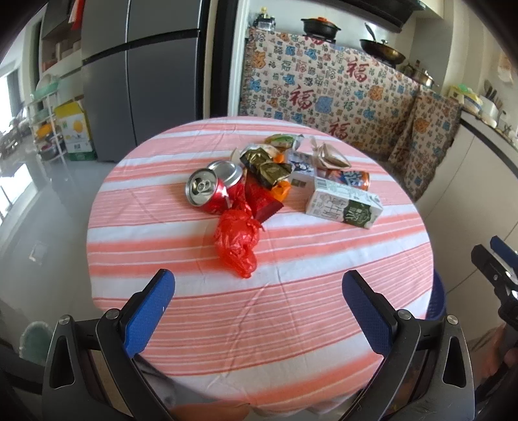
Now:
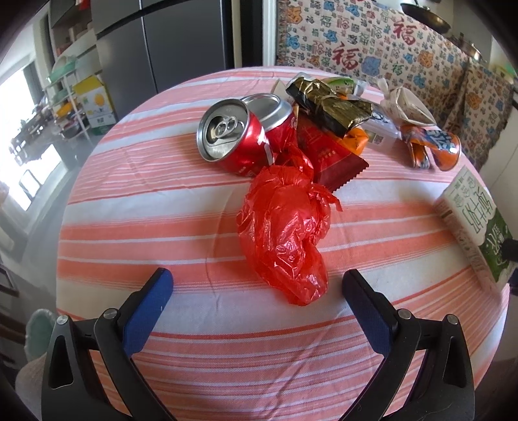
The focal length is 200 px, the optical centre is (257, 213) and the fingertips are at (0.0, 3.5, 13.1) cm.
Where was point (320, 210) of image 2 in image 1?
[252, 231]
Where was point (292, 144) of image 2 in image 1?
[241, 196]
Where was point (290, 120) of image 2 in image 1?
[241, 180]
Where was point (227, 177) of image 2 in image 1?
[205, 215]
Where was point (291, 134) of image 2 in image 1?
[241, 189]
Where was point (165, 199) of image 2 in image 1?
[168, 227]
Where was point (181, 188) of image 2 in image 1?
[177, 221]
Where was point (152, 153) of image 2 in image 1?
[153, 196]
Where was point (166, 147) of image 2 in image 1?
[162, 193]
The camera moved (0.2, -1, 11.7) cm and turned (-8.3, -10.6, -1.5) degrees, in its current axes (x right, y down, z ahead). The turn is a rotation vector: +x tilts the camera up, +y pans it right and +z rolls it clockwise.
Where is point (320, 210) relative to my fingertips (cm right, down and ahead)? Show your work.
Match in image 1: (252, 231)
Lens distortion: too large to triangulate
Estimated depth ≈ 10.4 cm
Right of the camera = (x − centre x) × depth ÷ focal length = (320 − 257) × 10.4 ÷ 200 = 3.3 cm
Down from the camera = (y − centre y) × depth ÷ focal length = (210 − 213) × 10.4 ÷ 200 = -0.2 cm
From the fingertips = (right, down, depth) − fingertips = (3.3, -0.2, 10.4) − (0.0, 3.5, 13.1) = (3.3, -3.7, -2.7) cm
Would closing now pinch that exact spot? no
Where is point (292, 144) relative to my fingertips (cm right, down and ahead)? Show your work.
Match in image 1: (241, 196)
Lens distortion: too large to triangulate
Estimated depth ≈ 14.0 cm
Right of the camera ≈ 2.6 cm
Down from the camera ≈ -5.2 cm
From the fingertips = (right, down, depth) − fingertips = (2.6, -5.2, 14.0) − (0.0, 3.5, 13.1) = (2.6, -8.7, 0.9) cm
Would closing now pinch that exact spot? no
